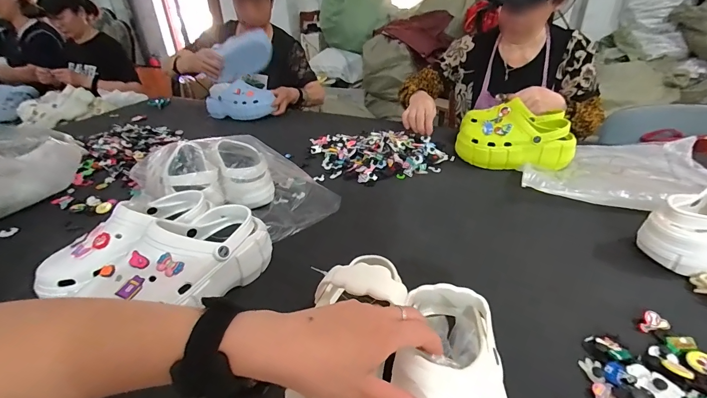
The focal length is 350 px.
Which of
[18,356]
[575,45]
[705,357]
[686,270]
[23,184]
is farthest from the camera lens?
[575,45]

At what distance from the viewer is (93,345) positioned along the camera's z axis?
228 millimetres

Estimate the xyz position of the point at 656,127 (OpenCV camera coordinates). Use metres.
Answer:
(1.057, -0.249, 1.215)

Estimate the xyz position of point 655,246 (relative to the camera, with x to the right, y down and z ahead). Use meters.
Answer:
(0.439, 0.069, 0.506)

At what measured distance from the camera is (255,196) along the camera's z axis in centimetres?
68.9

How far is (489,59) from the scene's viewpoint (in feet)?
3.587

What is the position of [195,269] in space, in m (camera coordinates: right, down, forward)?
(-0.205, 0.092, 0.451)

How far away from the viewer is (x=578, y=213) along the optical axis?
672 millimetres

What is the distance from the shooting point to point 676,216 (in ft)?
1.624

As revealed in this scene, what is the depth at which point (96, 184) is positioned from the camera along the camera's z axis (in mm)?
839

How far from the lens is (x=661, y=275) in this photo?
49.8 centimetres

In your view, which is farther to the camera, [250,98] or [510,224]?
[250,98]

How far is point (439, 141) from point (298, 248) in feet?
1.859

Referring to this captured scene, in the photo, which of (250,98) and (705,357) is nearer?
(705,357)

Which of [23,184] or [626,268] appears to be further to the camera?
[23,184]

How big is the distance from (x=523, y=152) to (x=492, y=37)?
0.496m

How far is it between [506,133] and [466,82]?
42.5cm

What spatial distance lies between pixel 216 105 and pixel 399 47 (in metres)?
1.679

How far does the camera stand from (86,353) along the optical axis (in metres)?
0.227

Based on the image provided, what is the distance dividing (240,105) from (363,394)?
111.1 centimetres

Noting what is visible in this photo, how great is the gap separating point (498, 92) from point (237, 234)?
94.3 cm

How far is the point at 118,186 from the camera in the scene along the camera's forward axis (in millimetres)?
862

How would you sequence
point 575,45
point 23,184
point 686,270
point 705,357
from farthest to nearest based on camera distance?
1. point 575,45
2. point 23,184
3. point 686,270
4. point 705,357
